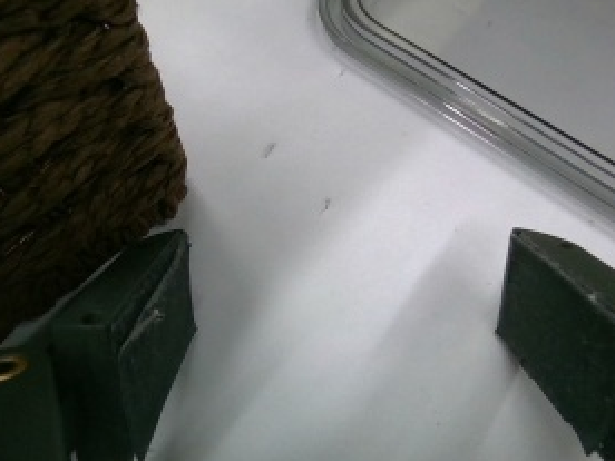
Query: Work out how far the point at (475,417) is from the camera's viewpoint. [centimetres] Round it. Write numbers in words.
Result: Nine centimetres
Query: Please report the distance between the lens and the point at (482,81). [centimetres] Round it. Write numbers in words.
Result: Fourteen centimetres
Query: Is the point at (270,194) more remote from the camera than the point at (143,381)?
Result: Yes
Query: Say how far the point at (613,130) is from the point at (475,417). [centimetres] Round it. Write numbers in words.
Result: Nine centimetres
